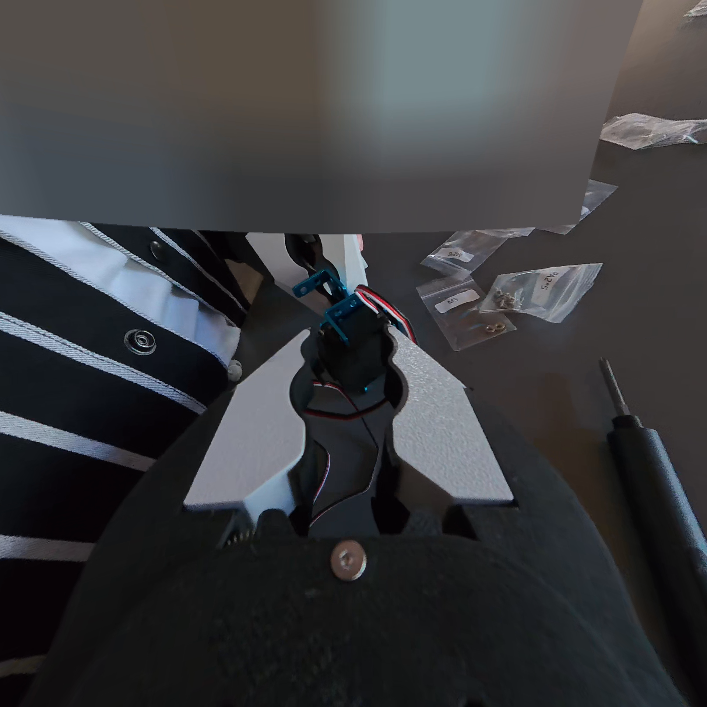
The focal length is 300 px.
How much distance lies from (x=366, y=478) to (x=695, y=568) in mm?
120

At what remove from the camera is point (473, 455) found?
0.073 meters

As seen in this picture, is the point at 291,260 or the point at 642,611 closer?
the point at 642,611

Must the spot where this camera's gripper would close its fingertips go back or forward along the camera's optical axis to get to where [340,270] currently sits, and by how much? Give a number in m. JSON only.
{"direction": "forward", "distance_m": 0.027}

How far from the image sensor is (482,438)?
7.7cm

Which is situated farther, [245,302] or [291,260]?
[245,302]

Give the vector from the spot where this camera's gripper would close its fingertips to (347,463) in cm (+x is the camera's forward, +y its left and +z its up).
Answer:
(1.5, 0.2, -7.5)

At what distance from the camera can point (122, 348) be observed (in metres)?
0.158

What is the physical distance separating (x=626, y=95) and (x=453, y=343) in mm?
331

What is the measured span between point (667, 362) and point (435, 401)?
0.458 ft

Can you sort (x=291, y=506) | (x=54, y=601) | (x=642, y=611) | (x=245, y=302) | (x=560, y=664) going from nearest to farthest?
(x=560, y=664), (x=291, y=506), (x=642, y=611), (x=54, y=601), (x=245, y=302)

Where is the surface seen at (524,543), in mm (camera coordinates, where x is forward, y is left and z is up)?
(56, -32, -36)

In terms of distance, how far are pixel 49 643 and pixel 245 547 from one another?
0.153 m

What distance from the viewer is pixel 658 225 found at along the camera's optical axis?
19.1 centimetres

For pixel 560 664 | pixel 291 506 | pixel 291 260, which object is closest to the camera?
pixel 560 664

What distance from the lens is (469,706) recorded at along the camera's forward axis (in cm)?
3.8

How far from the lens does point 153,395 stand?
0.168 metres

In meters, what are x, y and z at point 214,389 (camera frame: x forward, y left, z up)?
(0.215, 0.101, -0.026)

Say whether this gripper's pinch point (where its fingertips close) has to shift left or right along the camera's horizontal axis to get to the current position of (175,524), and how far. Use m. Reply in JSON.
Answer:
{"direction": "left", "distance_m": 0.034}

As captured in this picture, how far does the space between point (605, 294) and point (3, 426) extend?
0.295 meters

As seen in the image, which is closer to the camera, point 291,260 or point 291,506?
point 291,506

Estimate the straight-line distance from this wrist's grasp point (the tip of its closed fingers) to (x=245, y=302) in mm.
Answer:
180

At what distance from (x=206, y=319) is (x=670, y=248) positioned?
0.321 meters

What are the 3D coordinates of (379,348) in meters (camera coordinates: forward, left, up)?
(0.157, -0.014, 0.003)

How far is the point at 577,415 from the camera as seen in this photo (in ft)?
0.470

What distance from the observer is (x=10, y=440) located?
11.3cm

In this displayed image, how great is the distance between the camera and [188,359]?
7.63 inches
